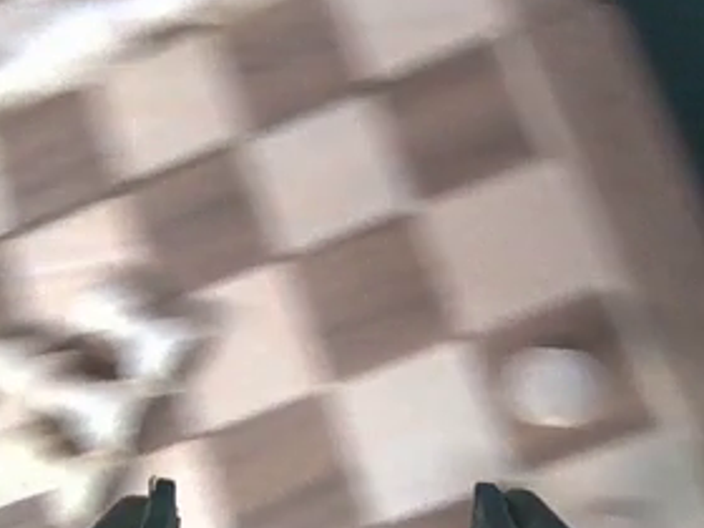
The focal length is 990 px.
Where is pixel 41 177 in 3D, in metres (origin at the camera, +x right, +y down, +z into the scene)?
(-0.074, -0.021, 0.229)

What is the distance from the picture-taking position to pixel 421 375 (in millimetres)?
208

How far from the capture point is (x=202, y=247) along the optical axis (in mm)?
219

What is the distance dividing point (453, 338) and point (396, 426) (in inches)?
0.86

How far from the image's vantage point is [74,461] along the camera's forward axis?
0.708 ft

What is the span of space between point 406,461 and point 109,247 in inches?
3.21

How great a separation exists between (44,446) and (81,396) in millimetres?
17

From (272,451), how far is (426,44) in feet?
0.31

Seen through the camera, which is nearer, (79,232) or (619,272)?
(619,272)

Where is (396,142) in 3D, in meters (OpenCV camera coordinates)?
(0.009, -0.027, 0.216)

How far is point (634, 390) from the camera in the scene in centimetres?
20.0

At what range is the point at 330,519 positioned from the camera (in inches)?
8.14

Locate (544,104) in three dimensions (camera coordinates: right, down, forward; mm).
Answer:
(41, -34, 211)

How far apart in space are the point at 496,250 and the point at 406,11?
0.06 meters

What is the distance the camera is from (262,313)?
0.21 meters

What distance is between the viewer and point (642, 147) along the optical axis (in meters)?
0.21

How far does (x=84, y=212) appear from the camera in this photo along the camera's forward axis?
0.23 metres

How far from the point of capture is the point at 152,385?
0.21 m

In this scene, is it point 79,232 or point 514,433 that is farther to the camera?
point 79,232
